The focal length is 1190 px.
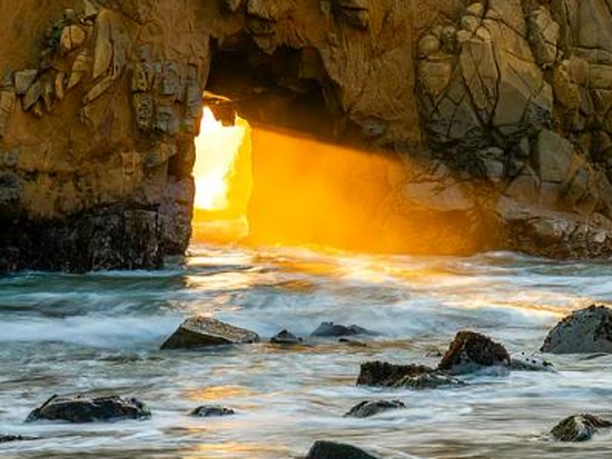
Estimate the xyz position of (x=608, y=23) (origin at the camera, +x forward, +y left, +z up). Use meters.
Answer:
(24.81, -6.25, 4.27)

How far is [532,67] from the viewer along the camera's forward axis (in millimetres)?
23770

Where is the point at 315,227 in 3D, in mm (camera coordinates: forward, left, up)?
(27245, -209, 54)

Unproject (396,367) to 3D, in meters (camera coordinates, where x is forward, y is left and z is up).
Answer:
(9.40, -0.71, -1.08)

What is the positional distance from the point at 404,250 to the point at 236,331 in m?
11.9

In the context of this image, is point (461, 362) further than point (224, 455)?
Yes

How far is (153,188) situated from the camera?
65.8 feet

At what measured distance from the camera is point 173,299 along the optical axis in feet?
53.5

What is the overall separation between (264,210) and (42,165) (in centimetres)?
1155

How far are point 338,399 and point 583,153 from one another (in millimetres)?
16500

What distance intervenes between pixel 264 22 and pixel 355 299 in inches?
278

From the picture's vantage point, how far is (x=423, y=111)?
2379cm

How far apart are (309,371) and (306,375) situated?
207 mm

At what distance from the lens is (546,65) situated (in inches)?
943

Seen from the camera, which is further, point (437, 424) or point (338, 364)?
point (338, 364)

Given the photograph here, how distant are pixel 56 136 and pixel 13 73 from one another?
48.1 inches

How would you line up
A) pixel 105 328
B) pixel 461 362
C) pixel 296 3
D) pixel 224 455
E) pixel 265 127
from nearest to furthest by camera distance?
pixel 224 455 < pixel 461 362 < pixel 105 328 < pixel 296 3 < pixel 265 127

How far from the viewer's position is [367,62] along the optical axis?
2334 cm

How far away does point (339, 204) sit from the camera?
25.9m

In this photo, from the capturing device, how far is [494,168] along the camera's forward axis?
76.0 feet

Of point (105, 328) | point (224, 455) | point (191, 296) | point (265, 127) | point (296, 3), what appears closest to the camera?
point (224, 455)

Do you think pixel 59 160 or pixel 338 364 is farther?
pixel 59 160

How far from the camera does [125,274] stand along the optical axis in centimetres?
1918
